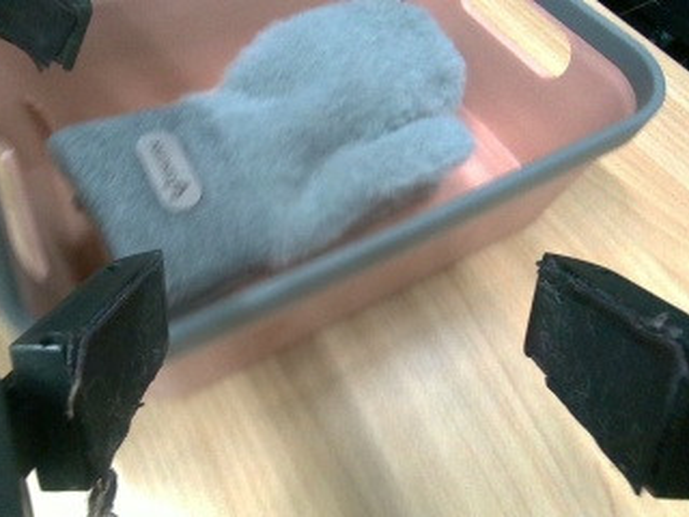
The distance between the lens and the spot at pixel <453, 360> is 22.9 cm.
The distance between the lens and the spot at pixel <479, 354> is 23.2 cm.
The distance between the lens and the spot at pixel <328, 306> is 19.9 cm.
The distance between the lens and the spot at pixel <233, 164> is 18.8 cm.
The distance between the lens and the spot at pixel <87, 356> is 6.0 cm.
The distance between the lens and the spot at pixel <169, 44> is 25.4 cm.
